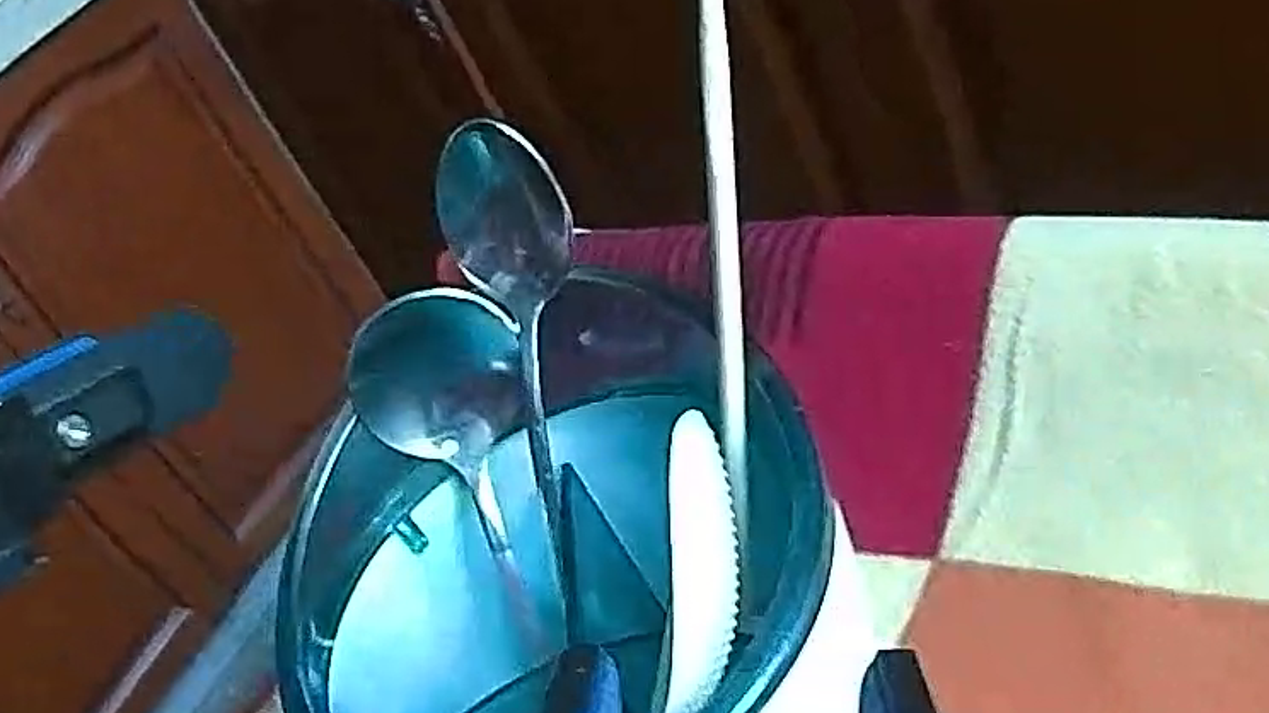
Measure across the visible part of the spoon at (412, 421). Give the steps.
Physical size ≈ 3.4 cm
Endpoints: (359, 418), (511, 427)
Apparent size = √((511 − 359)² + (427 − 418)²) = 152 px
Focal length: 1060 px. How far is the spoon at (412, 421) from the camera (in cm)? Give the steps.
Distance = focal length × physical size ÷ apparent size = 1060 × 3.4 ÷ 152 = 23.7 cm
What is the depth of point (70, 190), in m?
0.976
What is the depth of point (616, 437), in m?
0.239
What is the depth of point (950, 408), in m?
0.320
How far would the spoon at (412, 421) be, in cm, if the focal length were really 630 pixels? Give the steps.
Distance = focal length × physical size ÷ apparent size = 630 × 3.4 ÷ 152 = 14.1 cm
